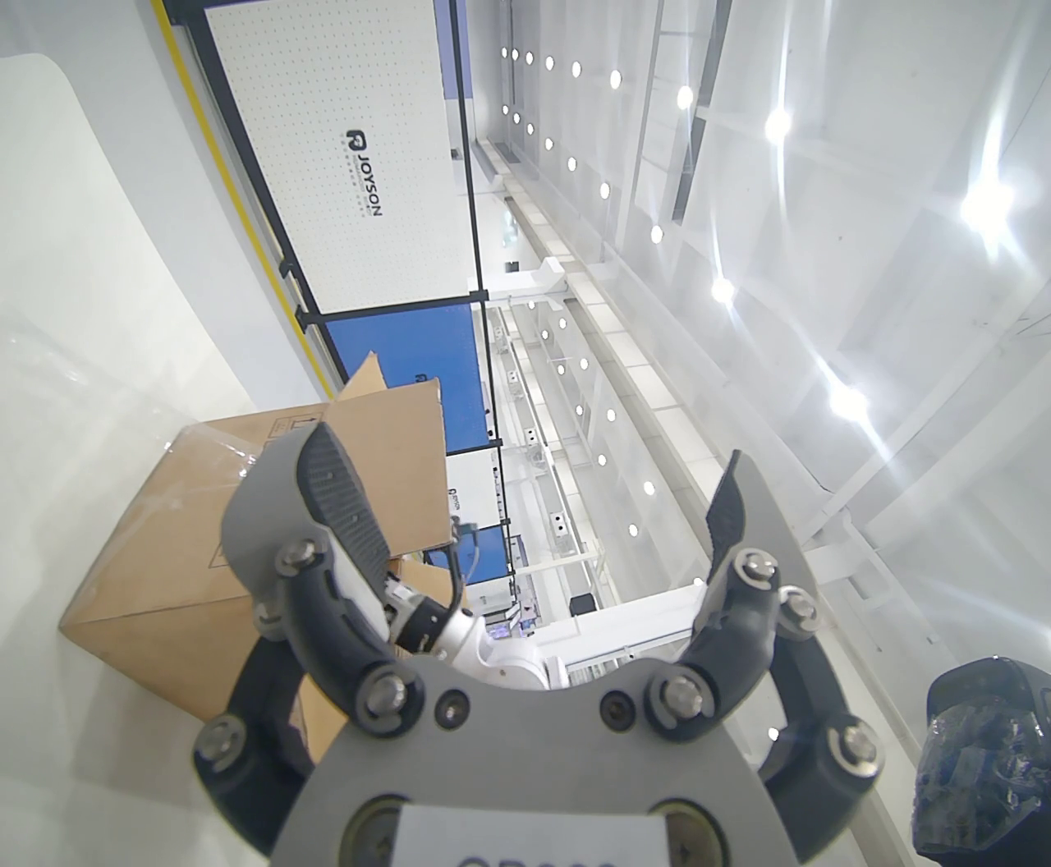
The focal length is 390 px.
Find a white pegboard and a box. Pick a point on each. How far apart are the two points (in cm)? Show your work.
White pegboard: pixel (312, 71), depth ≈ 162.3 cm
Box: pixel (162, 609), depth ≈ 24.9 cm
Offset across the image ≈ 187.6 cm
Depth offset = 162.3 − 24.9 = 137.4 cm
Distance = √(offset across the image² + depth offset²) = √(187.6² + 137.4²) = 232.5 cm
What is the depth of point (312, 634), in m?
0.07
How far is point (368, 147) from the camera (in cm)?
189.3
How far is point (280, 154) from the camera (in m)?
1.82
